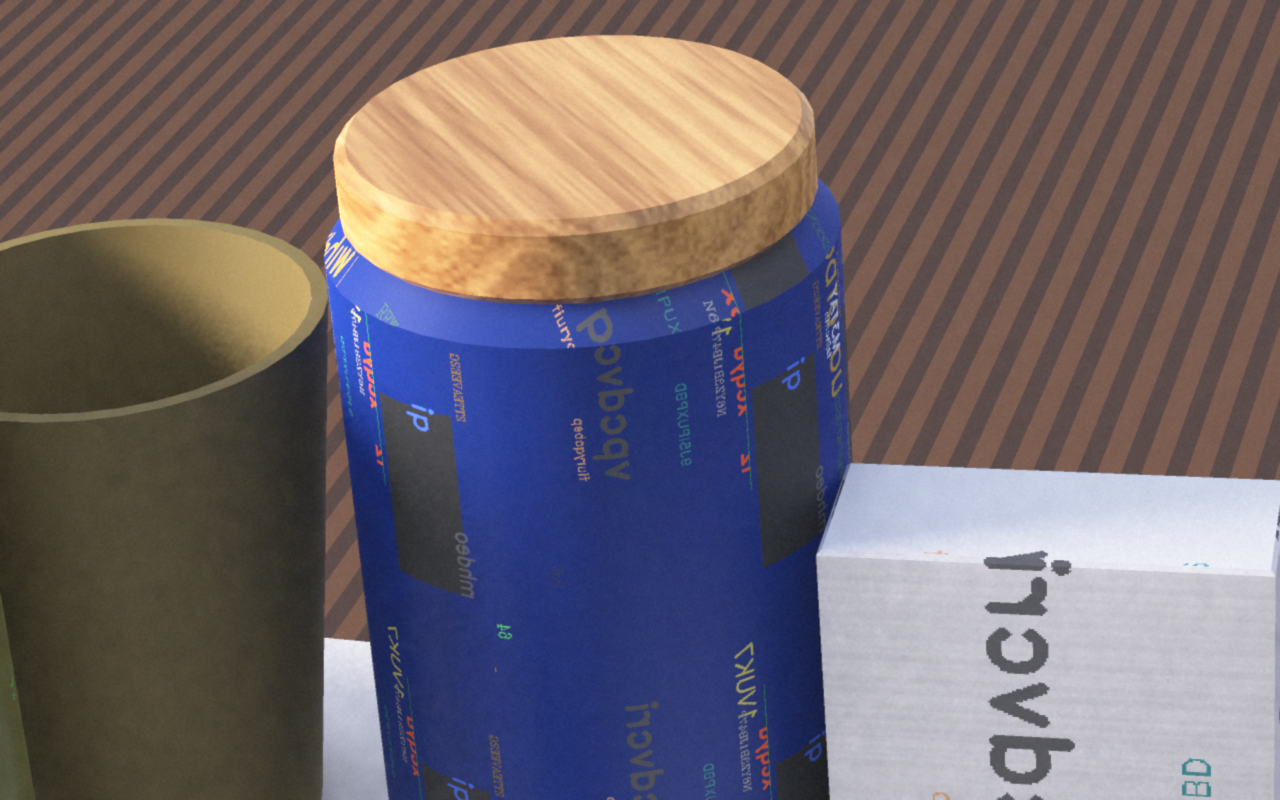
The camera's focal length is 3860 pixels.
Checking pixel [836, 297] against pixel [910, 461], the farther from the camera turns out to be pixel [910, 461].
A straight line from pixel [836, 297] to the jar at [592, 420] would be 5.2 centimeters long.
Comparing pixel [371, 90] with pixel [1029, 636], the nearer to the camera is pixel [1029, 636].
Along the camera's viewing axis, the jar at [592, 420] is 61.7 centimeters out.
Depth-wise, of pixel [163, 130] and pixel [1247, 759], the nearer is pixel [1247, 759].
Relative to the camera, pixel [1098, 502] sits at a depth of 63.9 centimeters.
